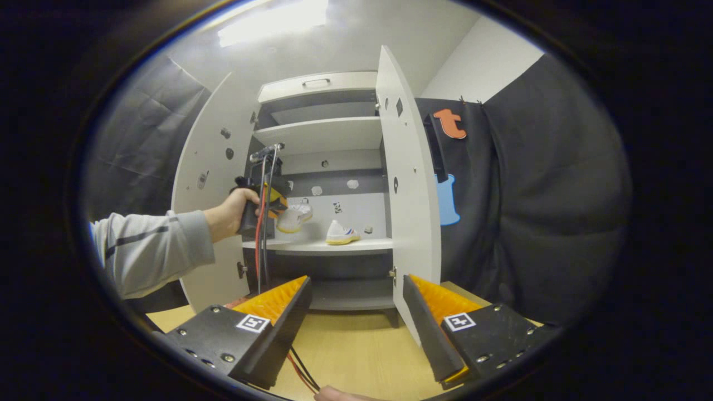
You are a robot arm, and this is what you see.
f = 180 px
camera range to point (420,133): 233 mm.
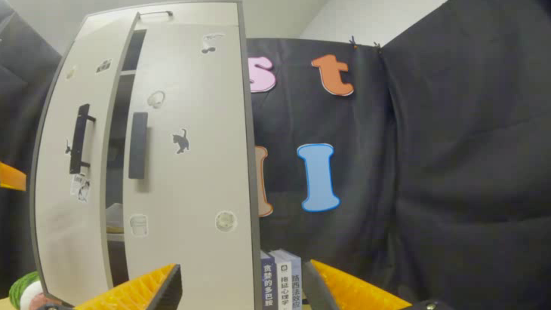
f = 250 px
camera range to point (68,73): 437 mm.
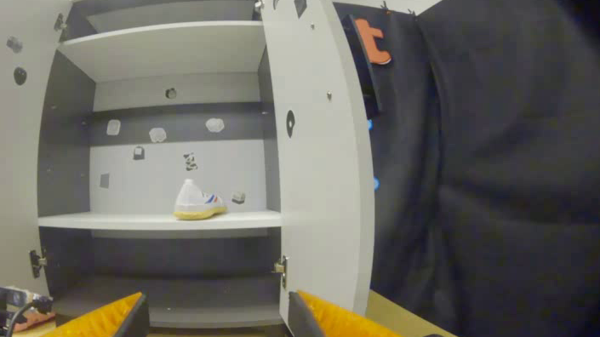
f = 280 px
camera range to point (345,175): 236 mm.
